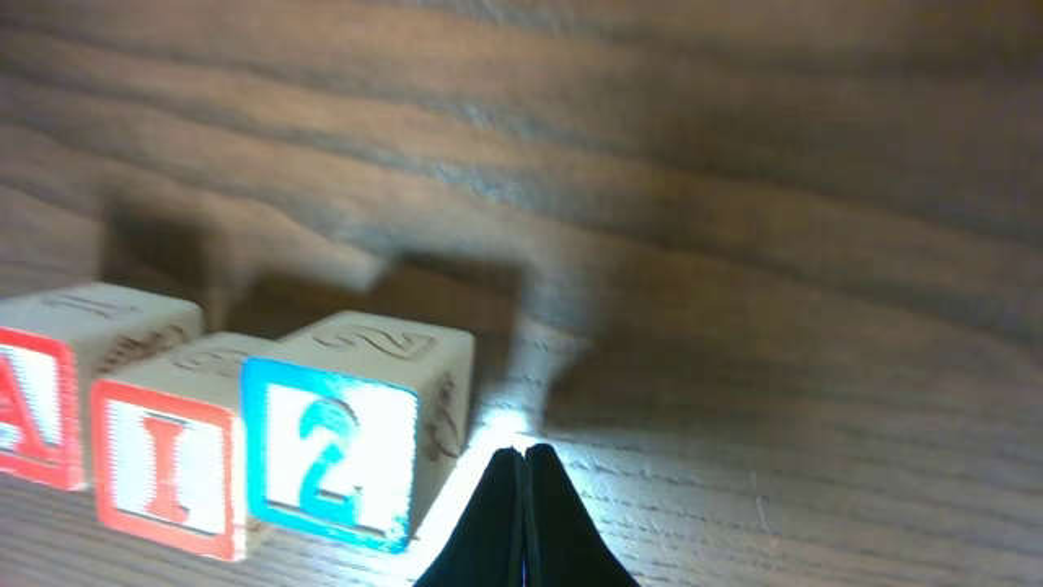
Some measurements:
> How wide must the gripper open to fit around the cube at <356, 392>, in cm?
Probably around 3.9 cm.
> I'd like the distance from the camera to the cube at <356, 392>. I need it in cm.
Maybe 7.9 cm.
